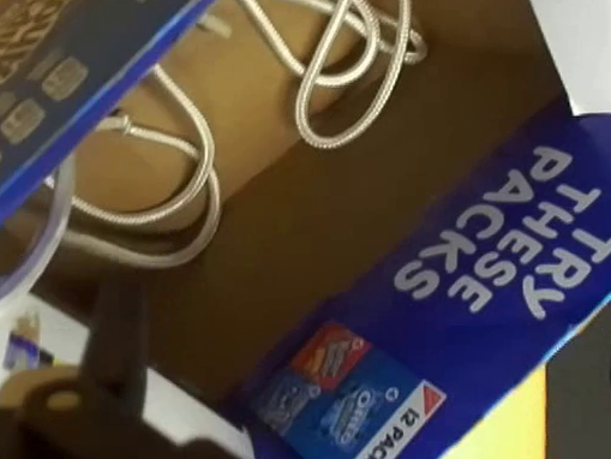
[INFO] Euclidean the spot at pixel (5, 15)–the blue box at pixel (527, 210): 7.4 in
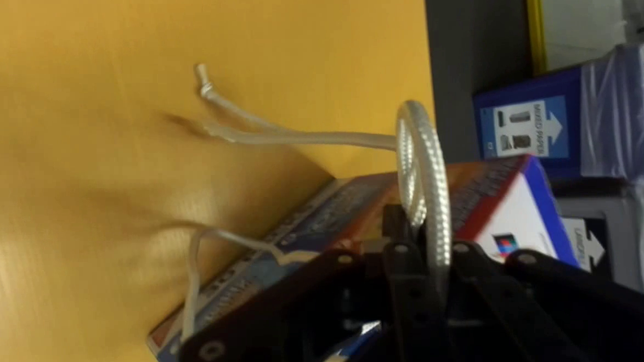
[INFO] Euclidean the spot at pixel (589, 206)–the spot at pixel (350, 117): 68.2 in
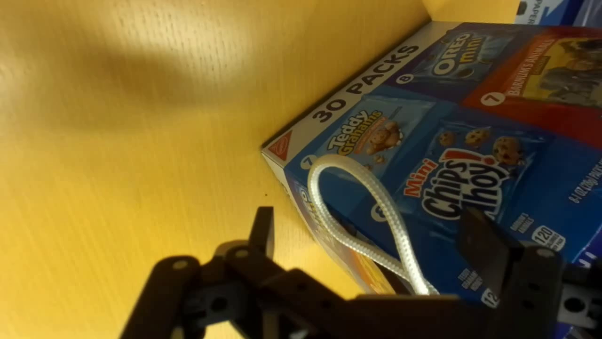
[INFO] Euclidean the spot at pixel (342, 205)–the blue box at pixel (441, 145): 3.1 in
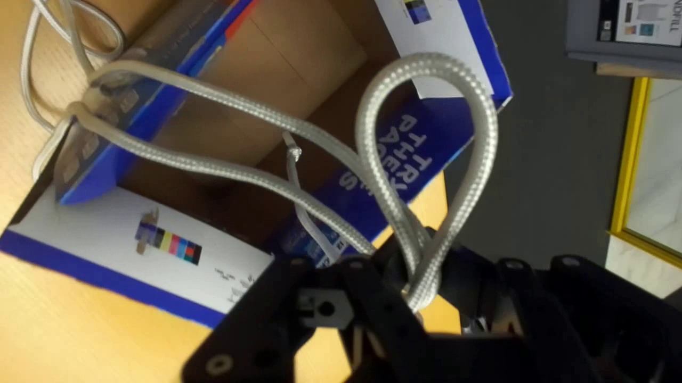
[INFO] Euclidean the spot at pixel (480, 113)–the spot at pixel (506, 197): 88.6 in
